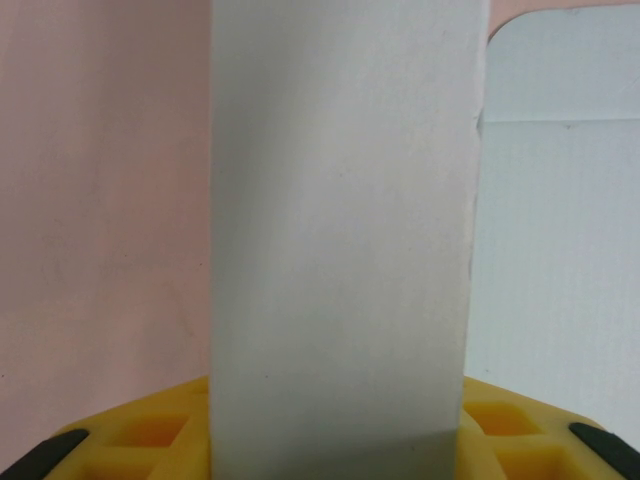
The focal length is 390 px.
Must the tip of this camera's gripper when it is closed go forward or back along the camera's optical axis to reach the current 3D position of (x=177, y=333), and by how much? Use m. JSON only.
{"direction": "forward", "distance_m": 0.077}

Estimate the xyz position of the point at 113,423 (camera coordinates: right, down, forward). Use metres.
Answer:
(-0.035, 0.031, 0.065)

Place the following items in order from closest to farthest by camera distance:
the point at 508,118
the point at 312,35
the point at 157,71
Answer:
the point at 312,35
the point at 508,118
the point at 157,71

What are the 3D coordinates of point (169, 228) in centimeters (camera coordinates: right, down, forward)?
(-6.4, -0.5, 16.7)

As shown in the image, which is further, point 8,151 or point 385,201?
point 8,151

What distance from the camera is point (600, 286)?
0.463ft

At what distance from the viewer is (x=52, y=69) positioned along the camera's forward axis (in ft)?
0.55

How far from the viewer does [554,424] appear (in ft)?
0.21

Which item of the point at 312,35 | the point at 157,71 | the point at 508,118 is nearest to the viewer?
the point at 312,35

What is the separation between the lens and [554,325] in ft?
0.47

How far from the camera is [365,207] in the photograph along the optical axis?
57 millimetres

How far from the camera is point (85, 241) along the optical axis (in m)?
0.17

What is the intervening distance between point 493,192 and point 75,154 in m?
0.17

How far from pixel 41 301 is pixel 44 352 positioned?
0.02 m

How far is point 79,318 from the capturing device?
17.8cm

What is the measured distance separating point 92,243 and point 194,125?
70mm

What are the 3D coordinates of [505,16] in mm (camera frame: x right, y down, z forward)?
(66, -79, 138)

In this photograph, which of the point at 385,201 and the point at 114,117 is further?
the point at 114,117

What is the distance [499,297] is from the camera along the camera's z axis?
14.7 cm

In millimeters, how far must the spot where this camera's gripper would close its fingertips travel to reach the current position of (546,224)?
103

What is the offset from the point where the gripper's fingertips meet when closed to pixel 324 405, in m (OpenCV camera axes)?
(-0.001, -0.010, -0.035)

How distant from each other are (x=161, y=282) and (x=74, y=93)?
9.0 cm

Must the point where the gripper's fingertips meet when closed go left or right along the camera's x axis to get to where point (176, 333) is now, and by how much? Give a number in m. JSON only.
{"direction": "left", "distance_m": 0.064}

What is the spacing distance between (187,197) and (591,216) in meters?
0.15

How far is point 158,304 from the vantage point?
17.0cm

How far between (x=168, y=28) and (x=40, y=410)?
184 mm

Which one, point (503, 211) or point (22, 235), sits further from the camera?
point (22, 235)
